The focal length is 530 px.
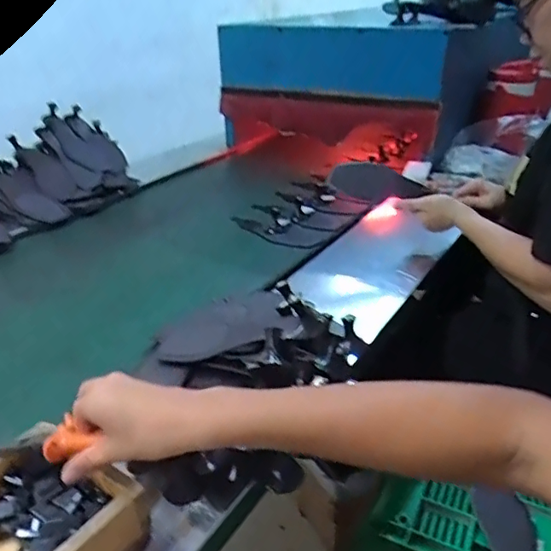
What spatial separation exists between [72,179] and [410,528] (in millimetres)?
1011

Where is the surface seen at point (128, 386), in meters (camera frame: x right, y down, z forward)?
(-0.125, 0.095, 0.451)

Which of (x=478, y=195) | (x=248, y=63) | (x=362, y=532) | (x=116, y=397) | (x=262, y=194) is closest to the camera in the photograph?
(x=116, y=397)

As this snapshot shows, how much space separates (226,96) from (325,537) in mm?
1223

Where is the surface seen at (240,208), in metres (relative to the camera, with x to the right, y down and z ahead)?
(-0.079, -0.150, 1.188)

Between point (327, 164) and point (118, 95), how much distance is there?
1.01 metres

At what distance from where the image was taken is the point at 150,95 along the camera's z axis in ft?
6.89

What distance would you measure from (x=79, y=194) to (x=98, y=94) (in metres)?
0.99

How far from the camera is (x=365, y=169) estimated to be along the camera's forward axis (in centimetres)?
100.5

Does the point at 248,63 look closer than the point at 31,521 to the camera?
No

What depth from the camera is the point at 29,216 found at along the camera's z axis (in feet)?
3.65

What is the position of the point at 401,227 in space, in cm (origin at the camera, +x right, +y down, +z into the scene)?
(24.8, -9.5, 104.7)

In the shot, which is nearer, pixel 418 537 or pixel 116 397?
pixel 116 397

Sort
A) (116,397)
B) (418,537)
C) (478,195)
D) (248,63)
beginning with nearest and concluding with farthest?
(116,397), (418,537), (478,195), (248,63)

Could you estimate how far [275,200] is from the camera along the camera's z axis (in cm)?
130.1

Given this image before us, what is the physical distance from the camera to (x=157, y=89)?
6.912 feet

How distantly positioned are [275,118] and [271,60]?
0.576 ft

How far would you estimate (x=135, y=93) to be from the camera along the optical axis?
6.860 ft

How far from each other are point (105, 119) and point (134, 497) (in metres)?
1.93

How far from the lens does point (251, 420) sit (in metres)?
0.40

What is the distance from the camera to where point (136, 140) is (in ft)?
6.97

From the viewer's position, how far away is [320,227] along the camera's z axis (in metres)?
1.14

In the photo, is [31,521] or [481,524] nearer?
[31,521]
